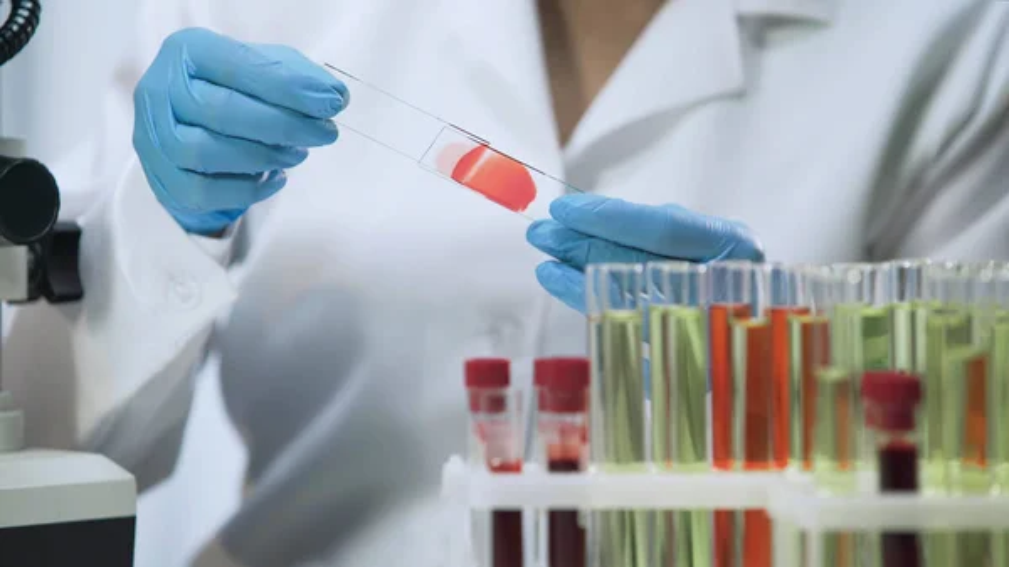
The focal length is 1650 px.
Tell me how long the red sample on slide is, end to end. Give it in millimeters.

About 34 millimeters.

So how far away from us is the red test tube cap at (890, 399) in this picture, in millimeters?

About 375 millimeters.

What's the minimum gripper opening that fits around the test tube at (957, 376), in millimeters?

About 14 millimeters.

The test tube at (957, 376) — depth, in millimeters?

About 397 millimeters.

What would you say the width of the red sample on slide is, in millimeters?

About 15 millimeters.

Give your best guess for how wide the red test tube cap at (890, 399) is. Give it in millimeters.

About 15 millimeters.

